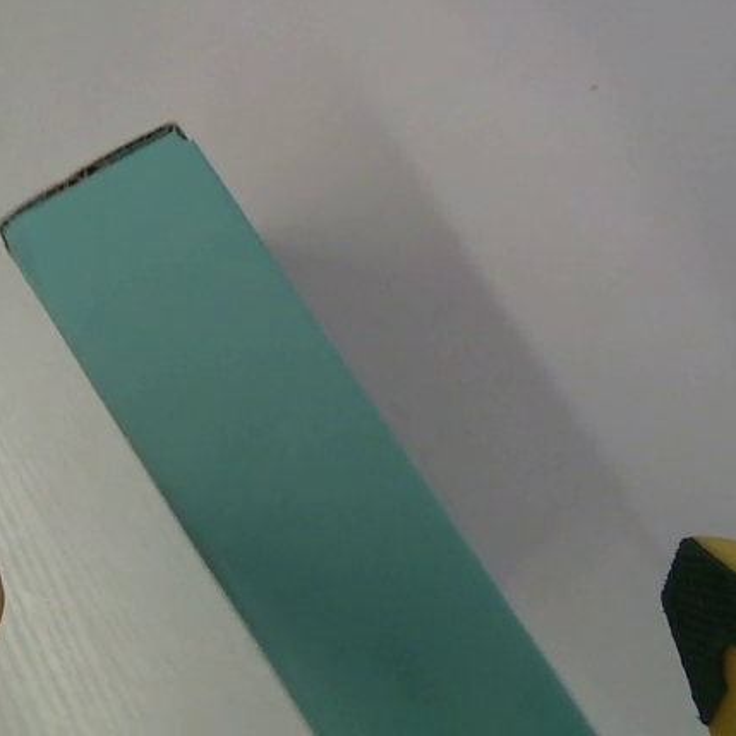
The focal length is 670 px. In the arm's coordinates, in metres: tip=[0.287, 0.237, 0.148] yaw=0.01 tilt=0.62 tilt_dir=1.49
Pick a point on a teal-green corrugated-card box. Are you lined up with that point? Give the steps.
Teal-green corrugated-card box: pixel (386, 632)
Spot straight below the gripper: (326, 549)
Offset right in the picture ≈ 0.010 m
Offset up in the picture ≈ -0.014 m
Picture right, in the arm's axes = (cos(yaw), sin(yaw)) = (cos(0.01), sin(0.01)) = (1.000, 0.010)
Picture up, in the arm's axes = (-sin(yaw), cos(yaw)) = (-0.010, 1.000)
Move = offset right × picture right + offset up × picture up = 0.010 × (1.000, 0.010) + (-0.014) × (-0.010, 1.000) = (0.010, -0.014) m
New position = tip + move = (0.287, 0.237) + (0.010, -0.014) = (0.297, 0.223) m
Length of the move = √(0.010² + (-0.014)²) = 0.017 m
Lined up (within 0.02 m)? 0.017 < 0.02, so yes
